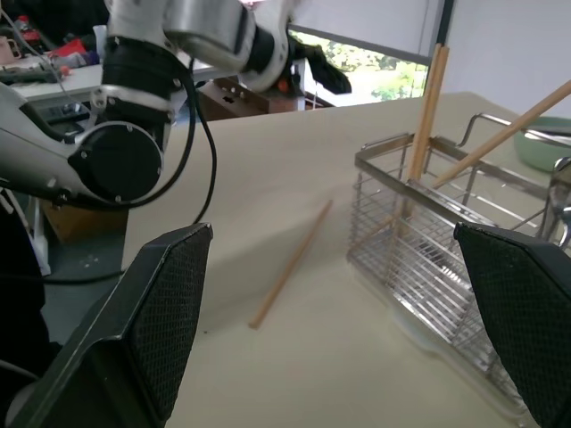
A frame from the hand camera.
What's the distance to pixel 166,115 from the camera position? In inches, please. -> 12 inches
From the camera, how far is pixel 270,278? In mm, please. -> 384 millimetres
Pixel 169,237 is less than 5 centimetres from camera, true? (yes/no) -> No
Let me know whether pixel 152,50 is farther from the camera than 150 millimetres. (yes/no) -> Yes
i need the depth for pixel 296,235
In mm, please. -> 440 millimetres
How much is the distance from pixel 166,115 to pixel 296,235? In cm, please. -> 21 centimetres
